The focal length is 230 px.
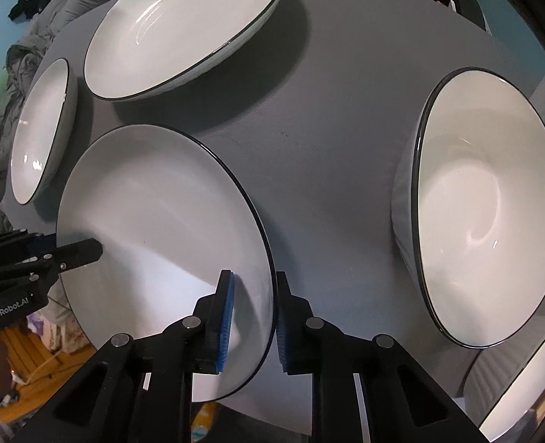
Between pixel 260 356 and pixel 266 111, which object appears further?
pixel 266 111

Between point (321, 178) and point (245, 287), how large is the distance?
0.258 ft

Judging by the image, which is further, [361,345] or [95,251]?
[95,251]

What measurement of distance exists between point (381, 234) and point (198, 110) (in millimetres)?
153

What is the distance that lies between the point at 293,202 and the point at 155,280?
10.5 cm

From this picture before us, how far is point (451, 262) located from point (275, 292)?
126 mm

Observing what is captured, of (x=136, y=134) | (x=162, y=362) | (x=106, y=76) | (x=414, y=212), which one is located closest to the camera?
(x=162, y=362)

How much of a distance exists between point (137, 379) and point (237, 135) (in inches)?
5.75

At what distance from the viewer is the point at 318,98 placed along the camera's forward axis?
5.44 inches

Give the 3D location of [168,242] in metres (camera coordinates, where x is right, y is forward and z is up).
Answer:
(-0.064, 0.134, -0.013)

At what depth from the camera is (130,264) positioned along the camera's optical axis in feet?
0.46

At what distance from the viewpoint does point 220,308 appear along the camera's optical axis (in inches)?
3.25

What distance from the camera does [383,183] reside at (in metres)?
0.14

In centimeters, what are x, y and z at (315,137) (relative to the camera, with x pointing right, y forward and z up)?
(2.8, 14.0, 5.3)

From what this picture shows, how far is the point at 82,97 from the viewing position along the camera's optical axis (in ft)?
0.56

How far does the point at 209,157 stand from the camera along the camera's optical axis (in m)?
0.10

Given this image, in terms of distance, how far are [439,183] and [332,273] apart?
3.78 inches

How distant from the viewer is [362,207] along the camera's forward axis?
138 millimetres

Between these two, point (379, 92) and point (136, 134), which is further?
point (379, 92)

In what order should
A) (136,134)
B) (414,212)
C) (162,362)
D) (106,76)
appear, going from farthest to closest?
1. (106,76)
2. (136,134)
3. (414,212)
4. (162,362)

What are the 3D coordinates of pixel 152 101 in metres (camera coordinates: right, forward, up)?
(-0.099, 0.158, 0.102)

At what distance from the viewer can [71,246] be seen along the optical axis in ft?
0.36

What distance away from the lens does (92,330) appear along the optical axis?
12.5 centimetres
